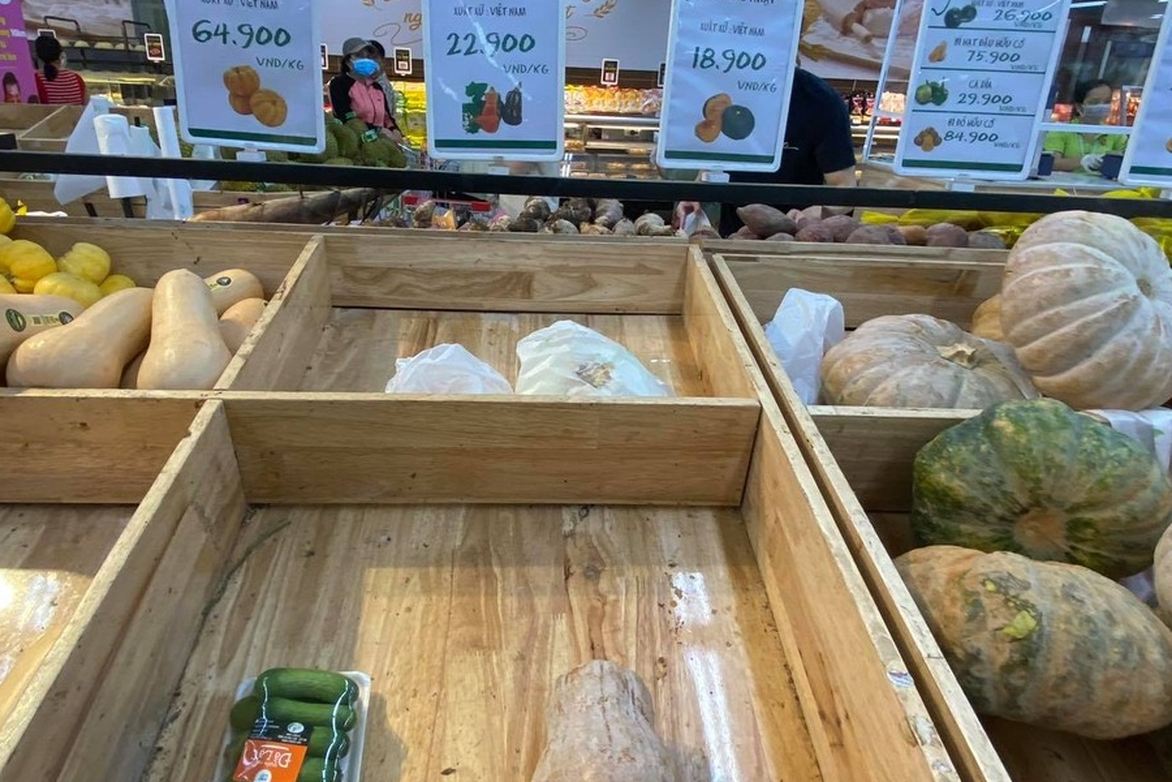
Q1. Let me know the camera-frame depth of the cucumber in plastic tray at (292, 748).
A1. I'd estimate 695 millimeters.

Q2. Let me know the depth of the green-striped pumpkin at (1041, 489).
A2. I'd estimate 827 millimeters.

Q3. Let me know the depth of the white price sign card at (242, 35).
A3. I'd estimate 1152 millimeters.

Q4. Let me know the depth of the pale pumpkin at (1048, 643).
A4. I'd estimate 675 millimeters.

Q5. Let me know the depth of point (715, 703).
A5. I'd estimate 767 millimeters.

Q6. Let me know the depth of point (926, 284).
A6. I'd estimate 1347 millimeters.

